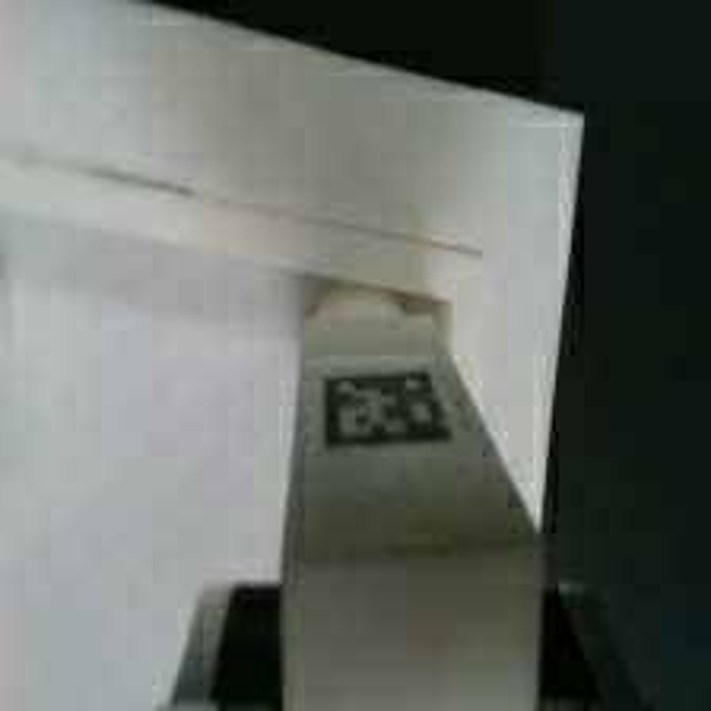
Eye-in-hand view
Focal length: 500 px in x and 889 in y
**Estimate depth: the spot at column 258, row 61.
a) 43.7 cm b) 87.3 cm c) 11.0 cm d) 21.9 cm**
c

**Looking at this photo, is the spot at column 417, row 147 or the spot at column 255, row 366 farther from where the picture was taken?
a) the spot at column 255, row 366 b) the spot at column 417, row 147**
a

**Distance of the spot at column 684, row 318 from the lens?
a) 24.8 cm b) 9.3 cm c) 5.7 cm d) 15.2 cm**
d

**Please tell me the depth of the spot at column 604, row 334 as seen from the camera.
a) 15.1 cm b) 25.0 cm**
a

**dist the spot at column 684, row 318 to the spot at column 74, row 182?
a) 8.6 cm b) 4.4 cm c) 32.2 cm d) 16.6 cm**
d

